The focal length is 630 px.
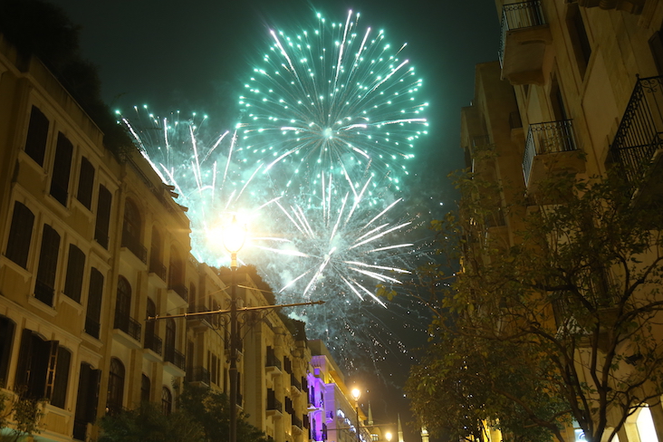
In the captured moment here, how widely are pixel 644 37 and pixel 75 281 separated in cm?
1721

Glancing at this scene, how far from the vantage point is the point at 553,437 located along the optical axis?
73.2 feet

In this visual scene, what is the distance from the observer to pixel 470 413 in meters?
20.7

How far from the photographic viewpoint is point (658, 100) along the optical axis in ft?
36.7

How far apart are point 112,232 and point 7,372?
7871 mm

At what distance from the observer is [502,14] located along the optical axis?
77.0 ft

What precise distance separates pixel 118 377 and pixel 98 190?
6736 millimetres

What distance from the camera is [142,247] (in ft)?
84.4

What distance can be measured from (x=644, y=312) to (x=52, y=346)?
1525 centimetres

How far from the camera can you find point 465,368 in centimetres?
1694

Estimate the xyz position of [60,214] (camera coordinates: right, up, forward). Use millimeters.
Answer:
(-8449, 211, 19697)

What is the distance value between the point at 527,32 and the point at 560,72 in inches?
61.3

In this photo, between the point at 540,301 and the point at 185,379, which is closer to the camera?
the point at 540,301

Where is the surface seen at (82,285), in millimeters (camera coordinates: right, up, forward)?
(-8111, -2113, 20664)

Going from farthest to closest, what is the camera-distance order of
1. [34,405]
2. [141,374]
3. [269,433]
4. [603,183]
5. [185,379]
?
[269,433] > [185,379] > [141,374] > [34,405] > [603,183]

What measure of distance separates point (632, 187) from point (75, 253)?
16934 millimetres

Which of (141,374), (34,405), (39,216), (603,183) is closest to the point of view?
(603,183)

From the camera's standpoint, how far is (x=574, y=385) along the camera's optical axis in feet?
32.2

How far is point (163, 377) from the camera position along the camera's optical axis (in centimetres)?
2658

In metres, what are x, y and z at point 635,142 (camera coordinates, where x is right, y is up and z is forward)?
(5.43, 1.40, 11.34)

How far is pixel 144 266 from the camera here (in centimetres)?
2546

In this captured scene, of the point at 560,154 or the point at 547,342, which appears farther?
the point at 560,154

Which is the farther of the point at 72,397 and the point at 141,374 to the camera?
the point at 141,374
